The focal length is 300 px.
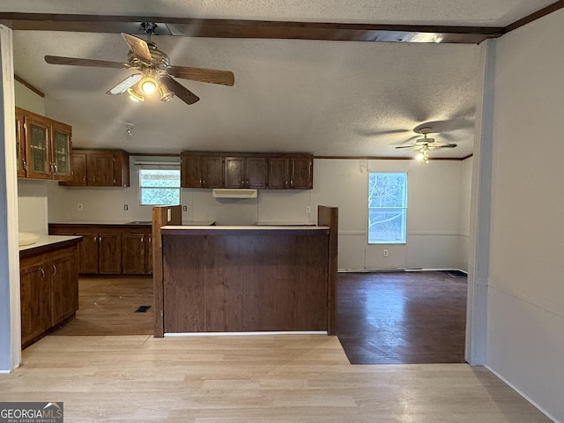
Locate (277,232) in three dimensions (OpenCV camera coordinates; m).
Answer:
(-0.04, 0.19, 2.78)

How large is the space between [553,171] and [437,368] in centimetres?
162

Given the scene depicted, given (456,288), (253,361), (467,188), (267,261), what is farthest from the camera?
(467,188)

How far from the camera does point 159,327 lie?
9.20 ft

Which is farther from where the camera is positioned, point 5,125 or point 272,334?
point 272,334

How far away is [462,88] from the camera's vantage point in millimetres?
3291

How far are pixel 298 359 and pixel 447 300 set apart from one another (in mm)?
2707

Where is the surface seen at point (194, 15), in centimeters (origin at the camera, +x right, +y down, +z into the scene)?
(-62, -138, 212)

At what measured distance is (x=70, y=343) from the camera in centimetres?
269

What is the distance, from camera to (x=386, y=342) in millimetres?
2822

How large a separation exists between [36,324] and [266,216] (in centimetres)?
376

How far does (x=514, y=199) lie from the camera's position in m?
2.12

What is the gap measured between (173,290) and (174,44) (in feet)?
7.47

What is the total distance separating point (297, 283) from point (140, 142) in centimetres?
377

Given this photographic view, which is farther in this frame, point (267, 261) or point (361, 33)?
point (267, 261)

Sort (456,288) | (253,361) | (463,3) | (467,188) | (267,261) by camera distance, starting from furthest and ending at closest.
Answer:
1. (467,188)
2. (456,288)
3. (267,261)
4. (253,361)
5. (463,3)

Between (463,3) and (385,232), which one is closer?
(463,3)

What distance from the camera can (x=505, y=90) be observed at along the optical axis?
2.21 metres

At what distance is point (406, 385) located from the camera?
2.14 m

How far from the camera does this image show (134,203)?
5691mm

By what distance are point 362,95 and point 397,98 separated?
0.42 m

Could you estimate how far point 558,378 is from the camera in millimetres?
1807

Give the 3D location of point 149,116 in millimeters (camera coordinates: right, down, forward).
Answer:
(-1826, -1305, 4145)
